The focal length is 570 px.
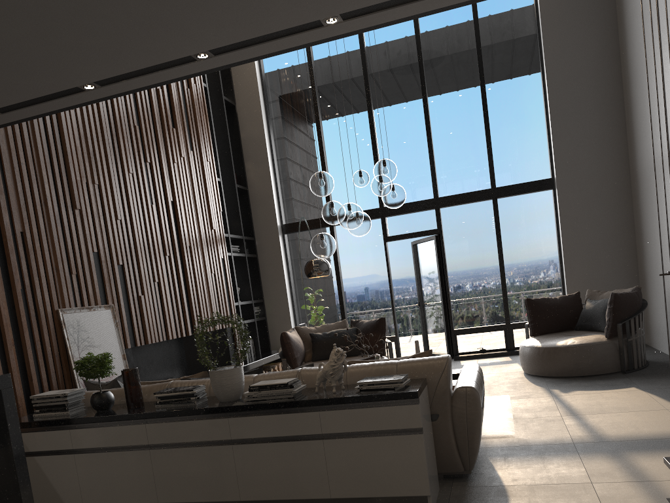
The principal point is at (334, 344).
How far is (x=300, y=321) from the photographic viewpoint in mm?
9748

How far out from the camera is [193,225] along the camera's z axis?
23.8 feet

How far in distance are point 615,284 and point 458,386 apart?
18.7ft

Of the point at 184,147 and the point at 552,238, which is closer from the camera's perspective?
the point at 184,147

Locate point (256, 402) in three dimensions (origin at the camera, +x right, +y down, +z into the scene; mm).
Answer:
(-465, 342, 3402)

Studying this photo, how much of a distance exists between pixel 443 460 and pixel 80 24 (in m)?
3.02

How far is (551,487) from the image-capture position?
10.9 ft

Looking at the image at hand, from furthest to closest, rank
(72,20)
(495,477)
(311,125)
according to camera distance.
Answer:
(311,125) > (495,477) > (72,20)

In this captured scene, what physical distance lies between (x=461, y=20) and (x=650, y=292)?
480cm

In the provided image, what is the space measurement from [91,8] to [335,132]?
23.1 feet

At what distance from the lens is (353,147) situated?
9.15 meters

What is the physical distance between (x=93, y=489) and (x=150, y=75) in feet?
8.48

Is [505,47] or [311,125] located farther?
[311,125]

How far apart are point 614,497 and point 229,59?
319 cm

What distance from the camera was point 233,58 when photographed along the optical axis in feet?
10.5

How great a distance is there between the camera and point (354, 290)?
9.43 metres

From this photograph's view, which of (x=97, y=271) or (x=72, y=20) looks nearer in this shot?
(x=72, y=20)

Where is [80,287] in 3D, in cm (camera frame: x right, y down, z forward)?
(-231, -52, 518)

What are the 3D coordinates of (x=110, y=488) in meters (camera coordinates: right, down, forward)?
(-1.46, 0.93, 3.72)

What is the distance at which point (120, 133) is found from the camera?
595 cm

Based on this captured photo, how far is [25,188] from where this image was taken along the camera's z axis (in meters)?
4.66

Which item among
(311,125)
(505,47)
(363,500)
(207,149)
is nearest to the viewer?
(363,500)

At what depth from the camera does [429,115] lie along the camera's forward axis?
28.7 feet
